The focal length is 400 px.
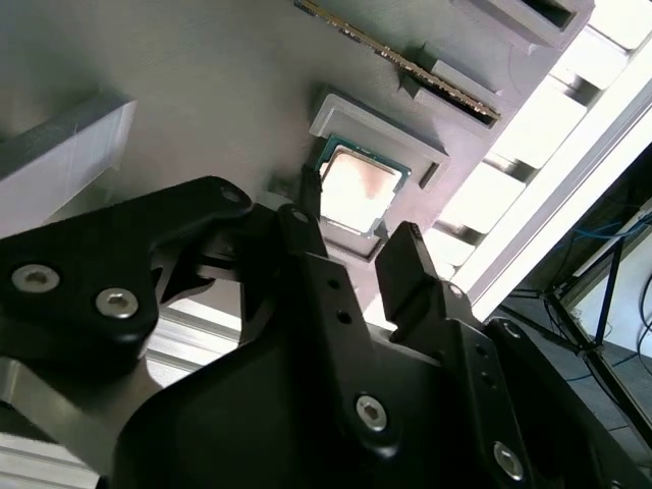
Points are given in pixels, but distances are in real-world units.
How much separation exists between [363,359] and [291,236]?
0.041 metres

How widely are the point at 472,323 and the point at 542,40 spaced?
9.6 centimetres

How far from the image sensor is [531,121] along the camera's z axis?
0.174 m

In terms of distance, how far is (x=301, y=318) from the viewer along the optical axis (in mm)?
82

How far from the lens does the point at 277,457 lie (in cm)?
5.8

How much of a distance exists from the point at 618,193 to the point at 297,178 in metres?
1.249

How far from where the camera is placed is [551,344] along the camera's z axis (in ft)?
4.848

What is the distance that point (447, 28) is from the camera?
0.148 metres

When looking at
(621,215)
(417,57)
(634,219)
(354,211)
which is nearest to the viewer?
(417,57)

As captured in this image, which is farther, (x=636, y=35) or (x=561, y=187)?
(x=561, y=187)

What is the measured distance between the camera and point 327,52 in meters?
0.153

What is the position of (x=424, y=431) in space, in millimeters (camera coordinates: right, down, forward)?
(18, 34, 72)

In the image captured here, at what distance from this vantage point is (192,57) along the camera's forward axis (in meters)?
0.154

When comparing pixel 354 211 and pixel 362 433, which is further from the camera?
pixel 354 211

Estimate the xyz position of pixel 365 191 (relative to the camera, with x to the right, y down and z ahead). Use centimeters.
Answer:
(1.7, -2.2, 17.0)

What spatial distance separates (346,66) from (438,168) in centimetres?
5.5

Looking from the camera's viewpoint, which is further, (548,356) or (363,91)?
(548,356)

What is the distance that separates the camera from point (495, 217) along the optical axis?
20.1 centimetres

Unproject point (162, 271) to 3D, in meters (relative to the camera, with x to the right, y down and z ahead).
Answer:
(-0.037, 0.007, 0.091)

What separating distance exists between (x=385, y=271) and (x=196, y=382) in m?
0.099

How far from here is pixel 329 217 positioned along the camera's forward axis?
0.178 metres

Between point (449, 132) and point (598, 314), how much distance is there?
1314 mm

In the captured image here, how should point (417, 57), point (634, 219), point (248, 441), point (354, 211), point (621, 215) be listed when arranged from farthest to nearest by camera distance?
point (621, 215) → point (634, 219) → point (354, 211) → point (417, 57) → point (248, 441)
